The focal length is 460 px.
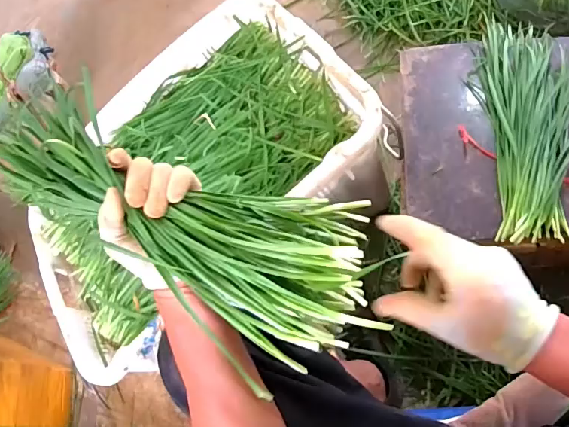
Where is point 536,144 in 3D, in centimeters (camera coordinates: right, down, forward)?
(36.2, -10.2, 59.4)

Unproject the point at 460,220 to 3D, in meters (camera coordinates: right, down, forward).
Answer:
(0.256, 0.011, 0.640)

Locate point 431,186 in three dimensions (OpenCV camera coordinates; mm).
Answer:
(221, -41, 674)

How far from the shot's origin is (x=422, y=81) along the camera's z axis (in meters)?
0.75

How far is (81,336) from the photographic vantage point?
2.552 ft

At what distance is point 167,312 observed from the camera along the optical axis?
17.47 inches

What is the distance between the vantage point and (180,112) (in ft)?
2.81

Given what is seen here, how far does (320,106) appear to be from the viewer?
29.91 inches

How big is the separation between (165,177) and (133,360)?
42.5 cm

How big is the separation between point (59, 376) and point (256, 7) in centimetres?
105.0

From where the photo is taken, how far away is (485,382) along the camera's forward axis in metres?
0.74

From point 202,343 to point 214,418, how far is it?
0.237 feet

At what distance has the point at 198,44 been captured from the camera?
91.0 centimetres

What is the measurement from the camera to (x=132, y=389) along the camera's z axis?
1.11m

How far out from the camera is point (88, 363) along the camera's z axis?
2.409 feet
